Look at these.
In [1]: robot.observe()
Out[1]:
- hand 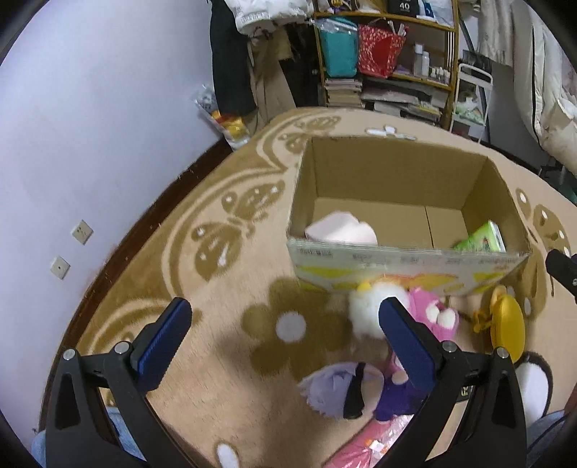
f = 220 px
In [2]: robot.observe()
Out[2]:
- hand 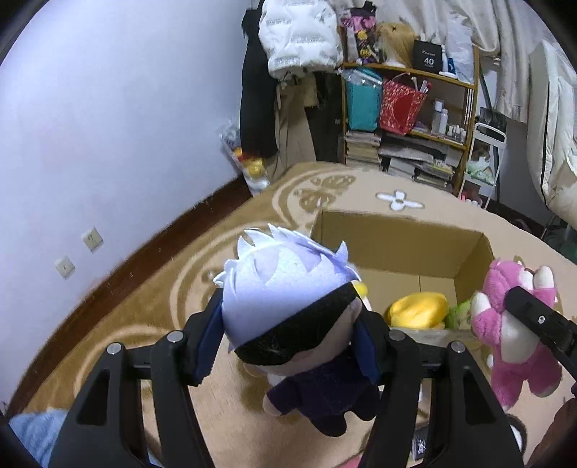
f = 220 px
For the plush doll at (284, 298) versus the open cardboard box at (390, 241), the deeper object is the open cardboard box.
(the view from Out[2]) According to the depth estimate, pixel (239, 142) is 42.9 in from the camera.
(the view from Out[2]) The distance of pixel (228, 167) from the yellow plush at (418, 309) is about 50.5 in.
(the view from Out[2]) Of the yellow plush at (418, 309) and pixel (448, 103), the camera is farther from pixel (448, 103).
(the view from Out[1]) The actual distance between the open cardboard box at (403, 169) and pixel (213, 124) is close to 47.6 in.
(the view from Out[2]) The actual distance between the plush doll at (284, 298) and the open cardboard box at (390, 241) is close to 9.4 in.
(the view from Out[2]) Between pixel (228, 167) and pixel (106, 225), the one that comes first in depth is pixel (106, 225).
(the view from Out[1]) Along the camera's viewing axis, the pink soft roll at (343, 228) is 8.0 in out.
